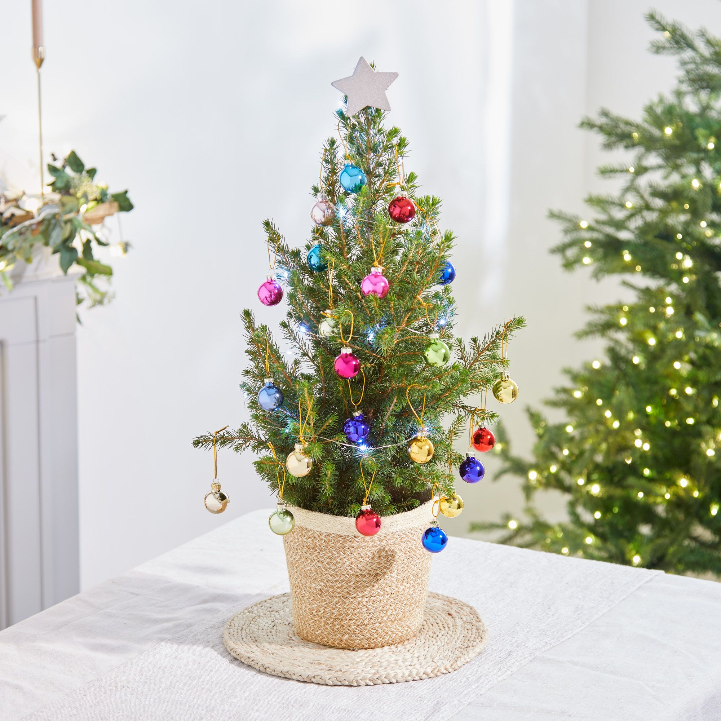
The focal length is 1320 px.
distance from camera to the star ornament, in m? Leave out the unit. 1.52
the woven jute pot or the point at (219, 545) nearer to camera woven jute pot
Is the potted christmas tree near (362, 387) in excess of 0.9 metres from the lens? yes
